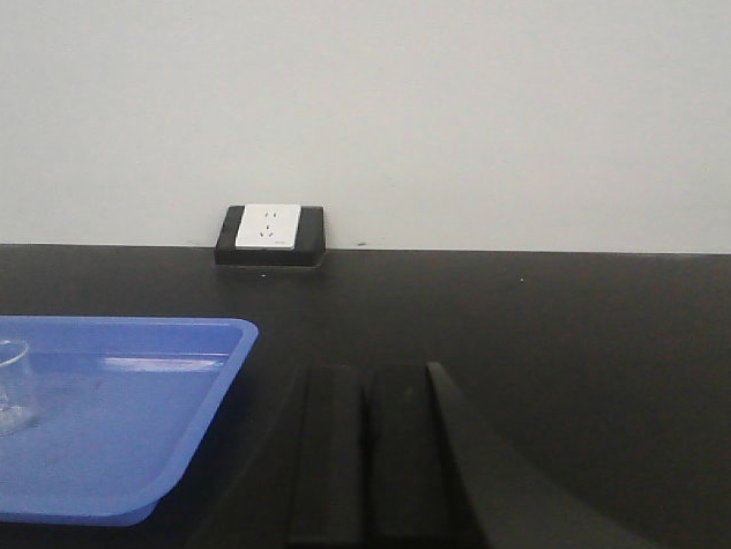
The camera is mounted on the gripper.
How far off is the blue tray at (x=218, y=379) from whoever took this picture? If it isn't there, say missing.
45.2 cm
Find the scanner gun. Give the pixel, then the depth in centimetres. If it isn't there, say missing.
missing
